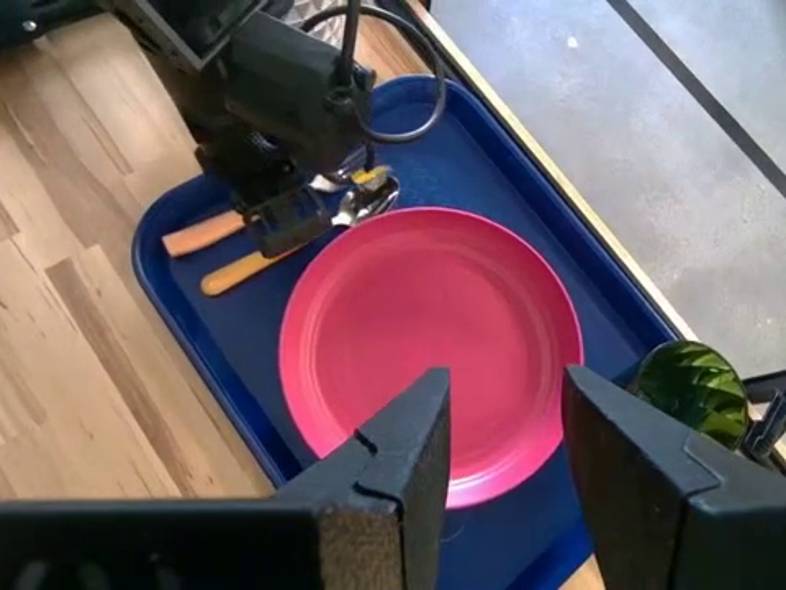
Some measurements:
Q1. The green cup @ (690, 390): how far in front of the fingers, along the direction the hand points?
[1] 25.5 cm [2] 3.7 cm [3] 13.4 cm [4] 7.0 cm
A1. 1

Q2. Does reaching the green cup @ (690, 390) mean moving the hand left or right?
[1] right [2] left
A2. 1

